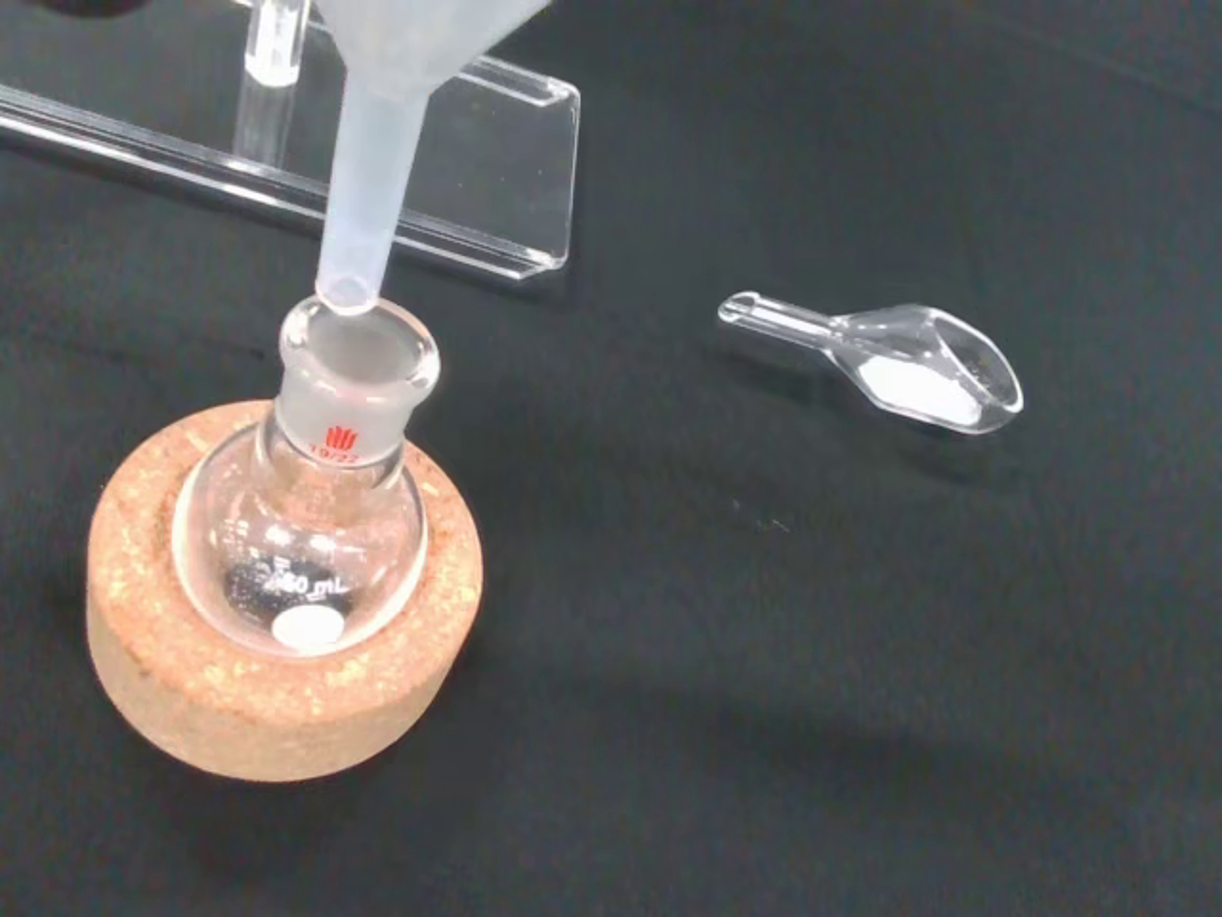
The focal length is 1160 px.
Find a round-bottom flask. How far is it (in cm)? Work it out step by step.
Location: (298, 545)
Opposite edges: (195, 469), (412, 484)
Span in the image = √((412 − 195)² + (484 − 469)²) = 218 px
Real span ≈ 4.1 cm
Depth = focal length × real span / span in the image = 1160 × 4.1 / 218 = 21.8 cm
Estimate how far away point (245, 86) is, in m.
0.358
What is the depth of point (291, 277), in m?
0.324
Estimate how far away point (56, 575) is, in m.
0.250
